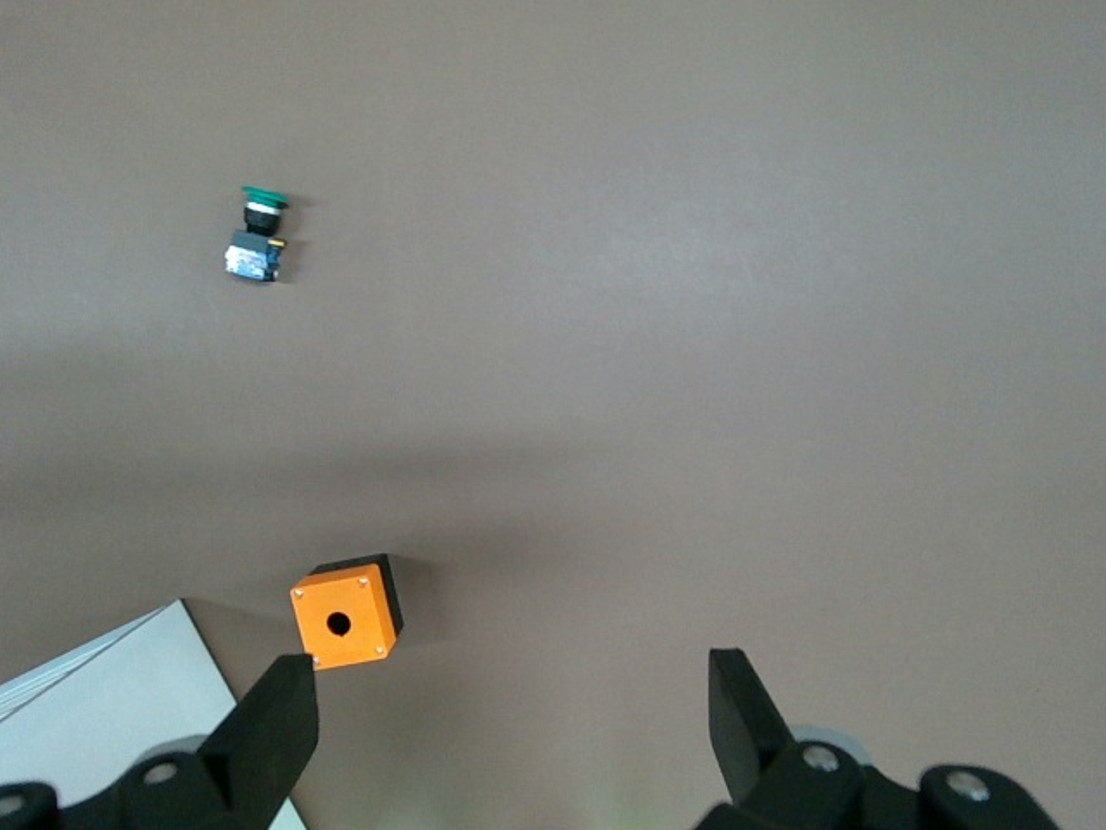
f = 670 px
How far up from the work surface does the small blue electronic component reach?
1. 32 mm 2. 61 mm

1

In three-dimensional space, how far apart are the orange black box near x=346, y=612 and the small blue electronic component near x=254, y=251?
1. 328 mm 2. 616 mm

1

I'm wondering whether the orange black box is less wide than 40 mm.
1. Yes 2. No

2

